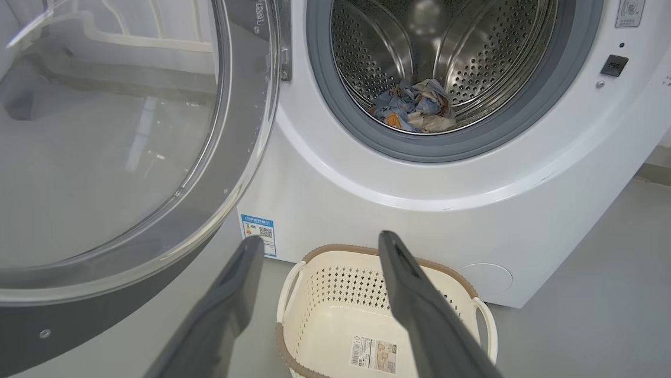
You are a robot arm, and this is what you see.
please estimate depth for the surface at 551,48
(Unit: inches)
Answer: Approx. 12.5 in.
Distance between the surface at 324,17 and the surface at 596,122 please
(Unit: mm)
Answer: Approx. 343 mm.
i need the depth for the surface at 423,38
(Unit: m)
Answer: Approx. 0.615 m.
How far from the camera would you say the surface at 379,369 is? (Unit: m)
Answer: Approx. 0.447 m.
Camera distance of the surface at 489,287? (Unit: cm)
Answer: Approx. 51.7 cm.
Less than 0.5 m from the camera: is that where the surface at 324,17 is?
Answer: Yes.
